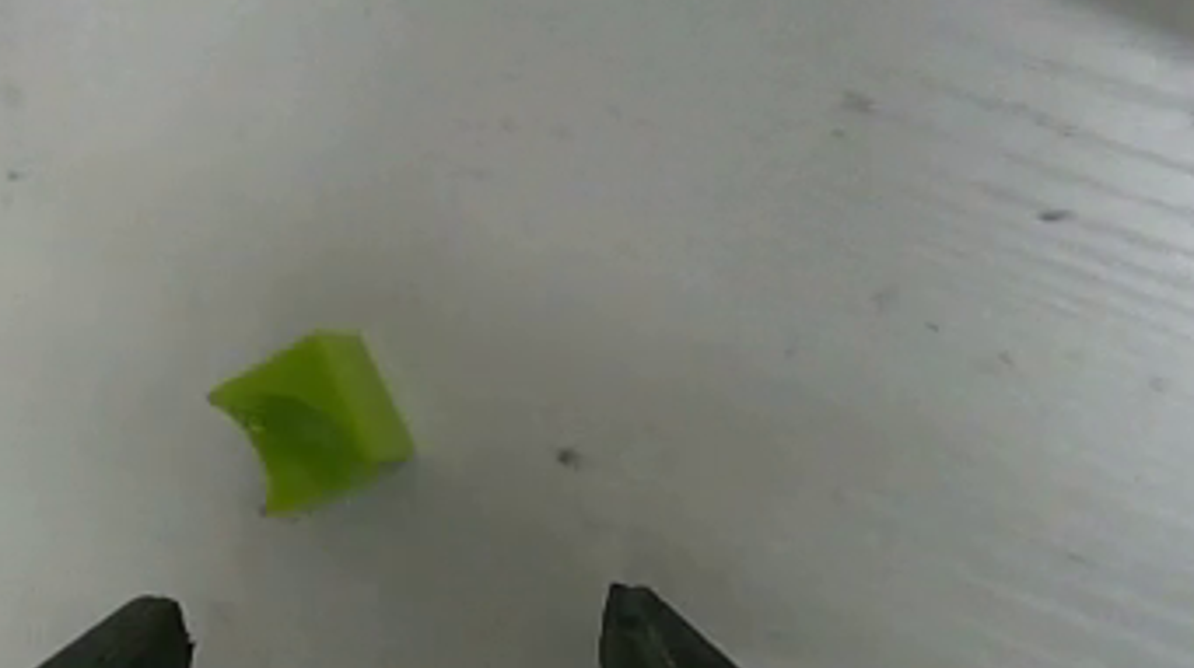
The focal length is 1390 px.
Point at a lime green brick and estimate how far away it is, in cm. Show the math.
Location: (320, 417)
Edge pixels: (279, 354), (347, 489)
Span in the image = sqrt((347 - 279)^2 + (489 - 354)^2) = 151 px
True span ≈ 1.7 cm
Distance = focal length * true span / span in the image = 1390 * 1.7 / 151 = 15.6 cm
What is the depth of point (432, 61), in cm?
16.0
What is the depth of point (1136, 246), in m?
0.137
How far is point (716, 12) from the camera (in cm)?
14.9
